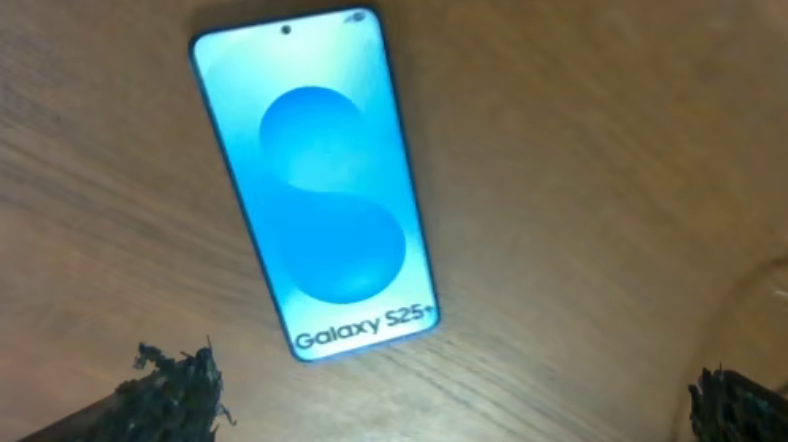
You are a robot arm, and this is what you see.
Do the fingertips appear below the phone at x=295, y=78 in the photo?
Yes.

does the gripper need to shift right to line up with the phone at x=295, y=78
No.

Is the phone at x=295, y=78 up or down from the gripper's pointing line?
up

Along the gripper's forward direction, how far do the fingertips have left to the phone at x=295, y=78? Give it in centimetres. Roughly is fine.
14

